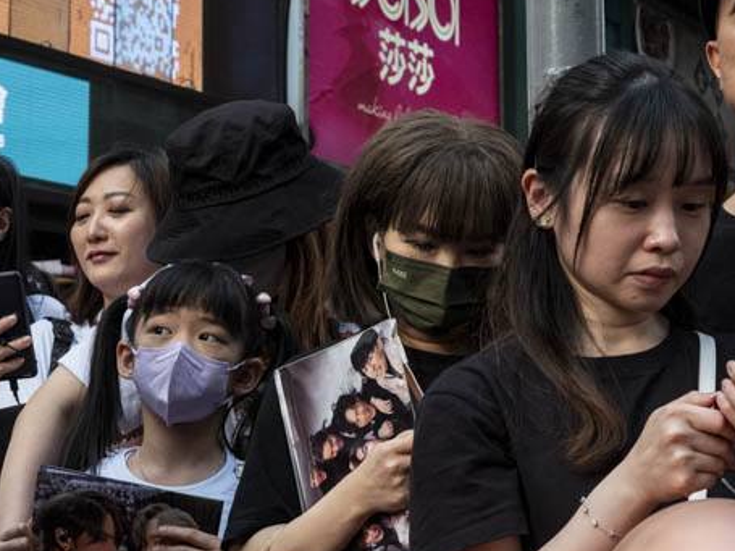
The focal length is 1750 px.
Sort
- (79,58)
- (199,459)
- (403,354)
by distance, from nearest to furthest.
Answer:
(403,354) < (199,459) < (79,58)

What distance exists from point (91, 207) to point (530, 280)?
2.63m

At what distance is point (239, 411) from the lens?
4265mm

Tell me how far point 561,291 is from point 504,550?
0.49m

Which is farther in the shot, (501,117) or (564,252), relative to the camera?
(501,117)

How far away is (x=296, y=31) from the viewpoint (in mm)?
13439

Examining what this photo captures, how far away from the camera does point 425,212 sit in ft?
11.3

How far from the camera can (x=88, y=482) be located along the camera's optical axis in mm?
3714

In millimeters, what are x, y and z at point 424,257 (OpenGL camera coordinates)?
(111, 35, -3442)

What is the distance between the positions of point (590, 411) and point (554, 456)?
0.29 ft

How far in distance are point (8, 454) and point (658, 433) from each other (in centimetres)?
258

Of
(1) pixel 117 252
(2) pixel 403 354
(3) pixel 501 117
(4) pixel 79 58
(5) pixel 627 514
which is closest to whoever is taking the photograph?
(5) pixel 627 514

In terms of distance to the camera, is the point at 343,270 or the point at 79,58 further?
the point at 79,58

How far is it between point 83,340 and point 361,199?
4.79ft

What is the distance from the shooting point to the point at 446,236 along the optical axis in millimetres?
3439

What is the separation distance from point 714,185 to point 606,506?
636mm

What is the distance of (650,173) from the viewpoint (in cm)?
274

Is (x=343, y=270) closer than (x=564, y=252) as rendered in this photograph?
No

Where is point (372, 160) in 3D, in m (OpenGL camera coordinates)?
(0.01, 0.24, -3.62)

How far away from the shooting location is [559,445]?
2691 millimetres

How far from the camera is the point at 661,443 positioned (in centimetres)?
238

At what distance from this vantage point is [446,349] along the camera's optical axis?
3493 millimetres

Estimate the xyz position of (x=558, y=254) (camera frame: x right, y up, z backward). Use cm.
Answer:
(32, 4, -293)
